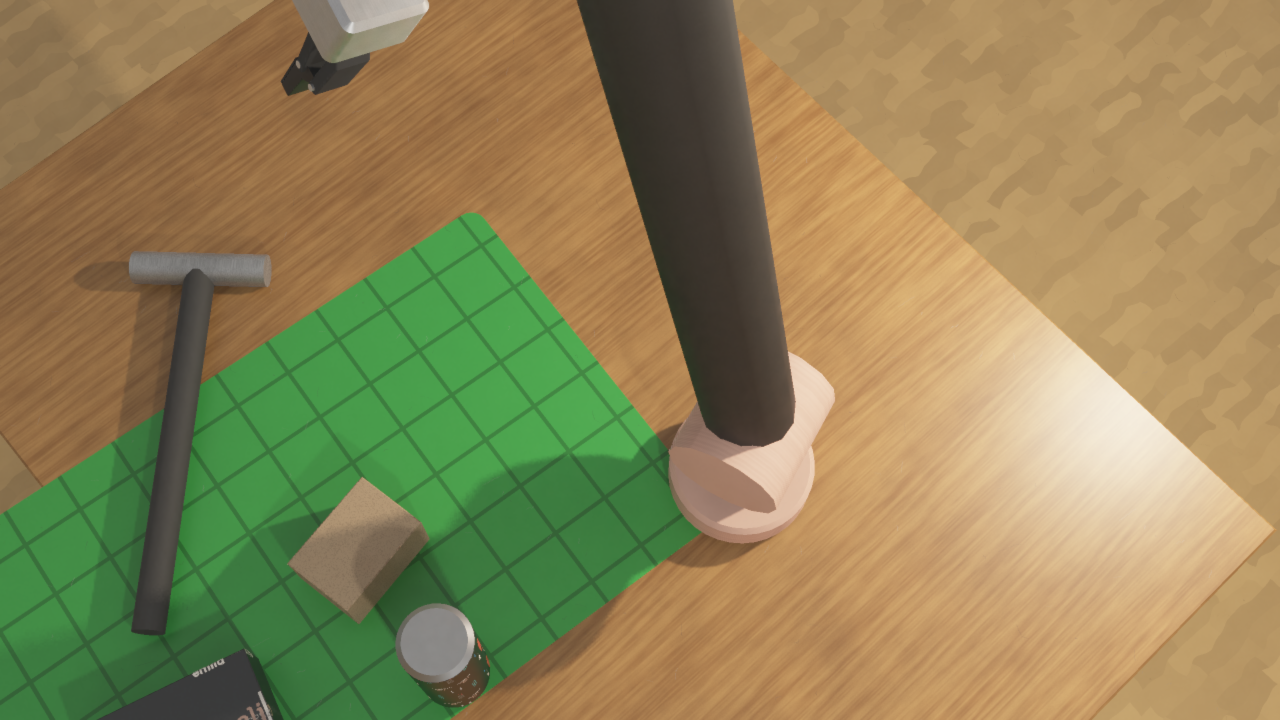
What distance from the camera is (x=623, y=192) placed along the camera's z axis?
4.059 feet

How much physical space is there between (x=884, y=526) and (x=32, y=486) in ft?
4.386

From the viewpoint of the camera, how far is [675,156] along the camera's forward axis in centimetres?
67.4

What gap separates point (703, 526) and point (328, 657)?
30.2 cm

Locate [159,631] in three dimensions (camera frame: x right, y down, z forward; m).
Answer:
(-0.360, 0.204, 1.078)

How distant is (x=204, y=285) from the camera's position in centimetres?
117.5

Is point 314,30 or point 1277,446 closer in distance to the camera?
point 314,30

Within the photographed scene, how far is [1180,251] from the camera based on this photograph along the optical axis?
7.008ft

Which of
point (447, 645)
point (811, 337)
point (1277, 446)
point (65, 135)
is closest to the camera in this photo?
point (447, 645)

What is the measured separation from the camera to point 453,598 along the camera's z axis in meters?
1.108

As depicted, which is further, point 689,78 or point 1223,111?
point 1223,111

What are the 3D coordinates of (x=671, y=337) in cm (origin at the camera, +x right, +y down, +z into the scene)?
(2.6, -1.9, 118.9)

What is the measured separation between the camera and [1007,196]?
2.165m

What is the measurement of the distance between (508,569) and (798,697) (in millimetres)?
242

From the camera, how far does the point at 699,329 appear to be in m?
0.835

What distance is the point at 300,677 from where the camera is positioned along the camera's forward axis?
108.5 cm

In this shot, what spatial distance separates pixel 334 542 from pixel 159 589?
0.141 meters
